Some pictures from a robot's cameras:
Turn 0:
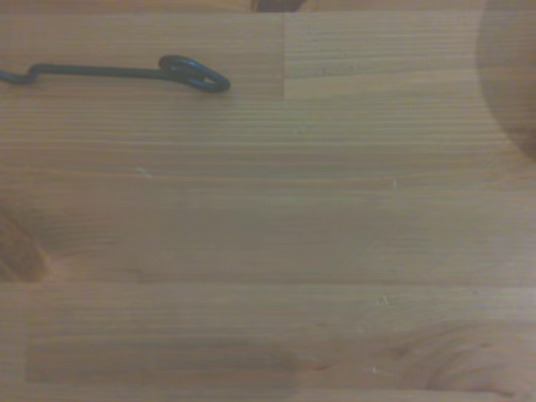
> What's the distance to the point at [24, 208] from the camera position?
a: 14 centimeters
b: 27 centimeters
b
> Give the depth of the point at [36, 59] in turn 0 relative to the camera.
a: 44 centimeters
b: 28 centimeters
b
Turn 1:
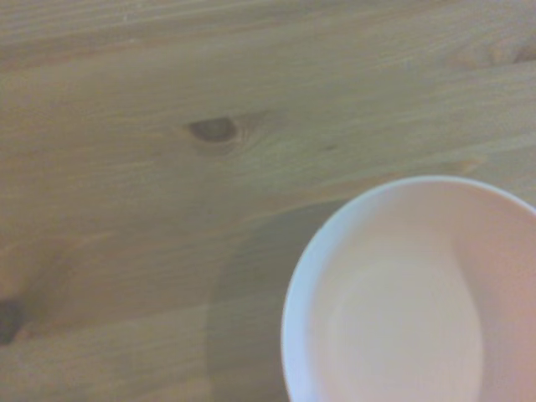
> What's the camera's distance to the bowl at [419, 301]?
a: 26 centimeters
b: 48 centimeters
a
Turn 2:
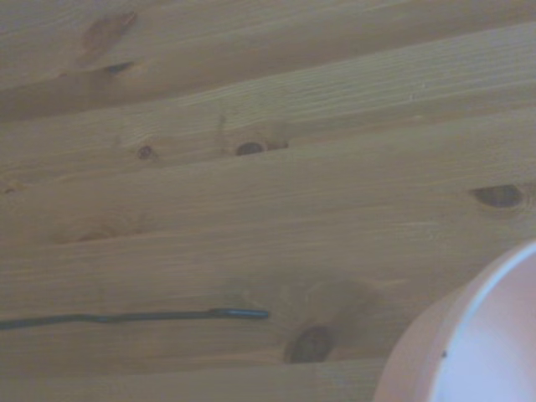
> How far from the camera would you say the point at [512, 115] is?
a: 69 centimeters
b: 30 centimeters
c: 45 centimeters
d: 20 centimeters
b
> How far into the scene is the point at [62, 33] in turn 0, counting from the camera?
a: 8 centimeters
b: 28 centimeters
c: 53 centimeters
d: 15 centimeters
b
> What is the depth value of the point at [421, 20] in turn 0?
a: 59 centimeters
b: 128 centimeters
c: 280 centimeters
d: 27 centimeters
d
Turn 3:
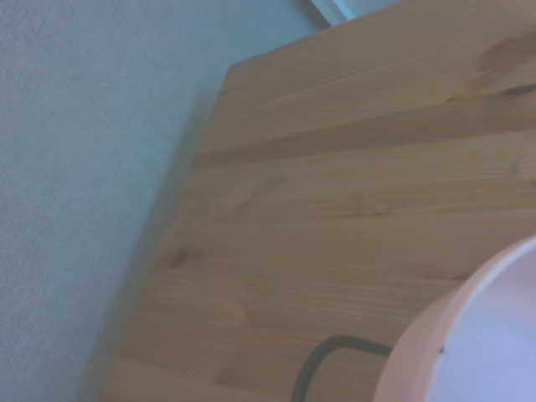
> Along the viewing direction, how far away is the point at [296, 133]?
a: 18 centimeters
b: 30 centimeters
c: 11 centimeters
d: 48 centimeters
d
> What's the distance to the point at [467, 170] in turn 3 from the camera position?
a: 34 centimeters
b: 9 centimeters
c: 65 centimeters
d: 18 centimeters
a
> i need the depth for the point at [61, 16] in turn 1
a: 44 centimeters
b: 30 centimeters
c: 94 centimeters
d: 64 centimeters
b
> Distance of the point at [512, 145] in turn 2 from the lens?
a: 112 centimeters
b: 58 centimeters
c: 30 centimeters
c
